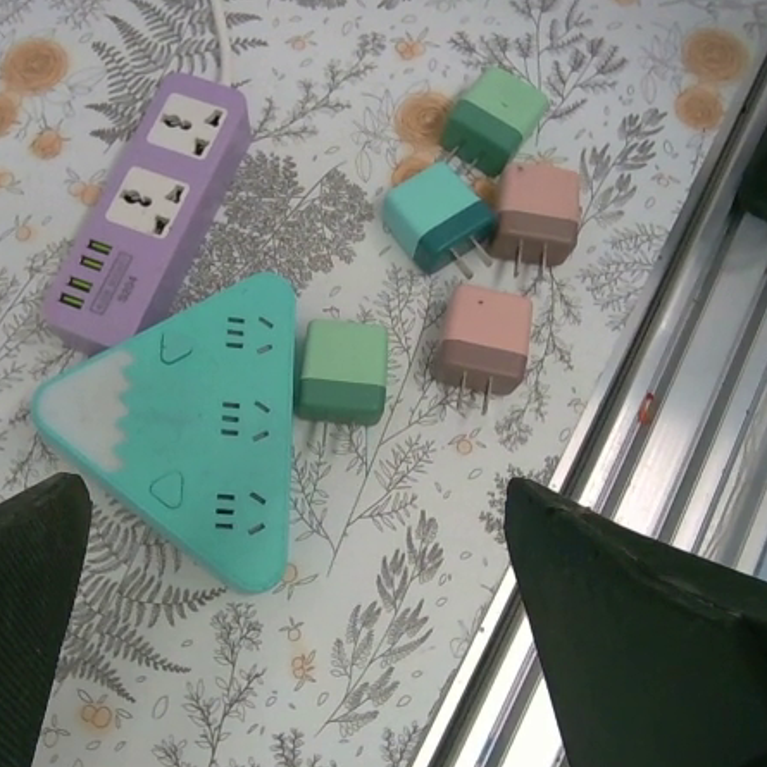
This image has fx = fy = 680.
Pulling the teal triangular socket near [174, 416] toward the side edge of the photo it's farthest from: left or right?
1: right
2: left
1
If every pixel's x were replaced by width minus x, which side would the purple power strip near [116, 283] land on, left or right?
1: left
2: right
2
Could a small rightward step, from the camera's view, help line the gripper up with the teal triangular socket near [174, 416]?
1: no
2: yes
1
